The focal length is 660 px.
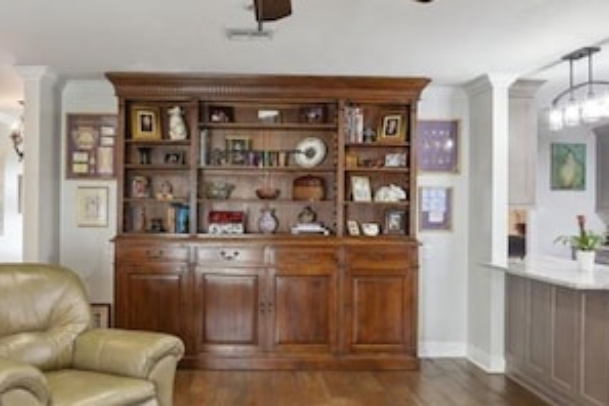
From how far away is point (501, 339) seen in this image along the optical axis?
523cm

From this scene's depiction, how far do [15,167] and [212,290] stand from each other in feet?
13.4

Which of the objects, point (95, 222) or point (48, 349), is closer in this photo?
point (48, 349)

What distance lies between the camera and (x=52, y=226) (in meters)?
5.33

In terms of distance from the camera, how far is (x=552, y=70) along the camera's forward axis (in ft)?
17.0

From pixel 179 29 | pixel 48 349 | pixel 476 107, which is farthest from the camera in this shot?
pixel 476 107

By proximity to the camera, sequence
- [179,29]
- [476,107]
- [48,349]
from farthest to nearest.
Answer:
1. [476,107]
2. [179,29]
3. [48,349]

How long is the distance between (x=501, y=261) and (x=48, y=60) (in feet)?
12.2

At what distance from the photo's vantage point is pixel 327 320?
5262mm

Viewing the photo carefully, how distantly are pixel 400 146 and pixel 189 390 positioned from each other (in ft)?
8.51

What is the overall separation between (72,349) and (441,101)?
3.83 meters

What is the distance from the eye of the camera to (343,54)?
4.55 metres

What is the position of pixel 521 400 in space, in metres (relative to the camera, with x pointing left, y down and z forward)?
(-1.43, 1.31, 4.45)

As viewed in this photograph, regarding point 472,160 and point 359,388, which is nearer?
point 359,388

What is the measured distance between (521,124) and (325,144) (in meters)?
1.63

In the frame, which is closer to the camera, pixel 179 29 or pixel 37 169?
pixel 179 29

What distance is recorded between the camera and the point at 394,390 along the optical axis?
15.3 ft

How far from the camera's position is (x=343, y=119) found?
5.43 metres

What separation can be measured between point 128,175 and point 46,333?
96.9 inches

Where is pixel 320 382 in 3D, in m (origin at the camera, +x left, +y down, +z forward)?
(-0.11, 1.32, 4.85)

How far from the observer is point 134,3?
11.4 ft

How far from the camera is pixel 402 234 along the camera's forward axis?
5.52 m

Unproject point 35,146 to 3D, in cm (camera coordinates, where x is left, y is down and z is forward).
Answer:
(207, -43, 499)
